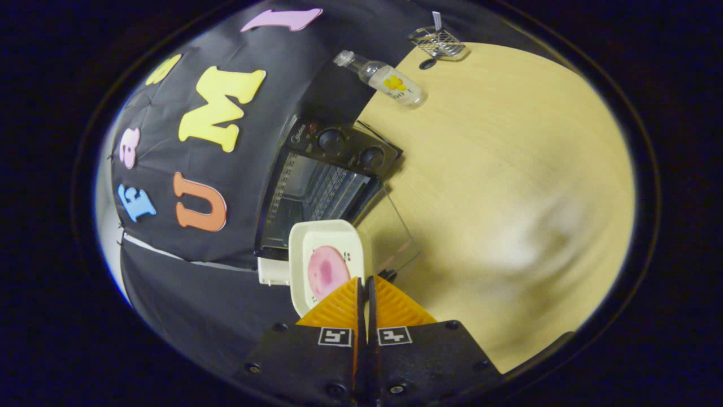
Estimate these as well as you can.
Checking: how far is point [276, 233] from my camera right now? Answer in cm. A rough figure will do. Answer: 38
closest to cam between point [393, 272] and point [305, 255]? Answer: point [305, 255]
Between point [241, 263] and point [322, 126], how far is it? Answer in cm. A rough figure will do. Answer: 107
